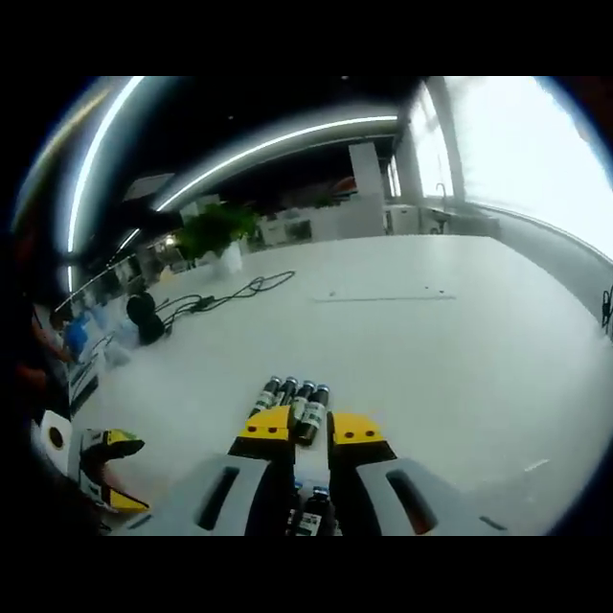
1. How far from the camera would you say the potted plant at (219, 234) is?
64.8 centimetres
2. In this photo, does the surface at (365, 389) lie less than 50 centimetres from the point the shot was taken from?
Yes
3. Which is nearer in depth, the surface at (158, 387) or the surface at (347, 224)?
The surface at (158, 387)
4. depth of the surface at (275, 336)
33.5 centimetres
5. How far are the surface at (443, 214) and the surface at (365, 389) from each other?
186.7 centimetres
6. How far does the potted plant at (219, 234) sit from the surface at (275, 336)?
53.7 centimetres
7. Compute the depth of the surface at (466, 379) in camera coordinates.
17.8 centimetres
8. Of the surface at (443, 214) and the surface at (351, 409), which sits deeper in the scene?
The surface at (443, 214)
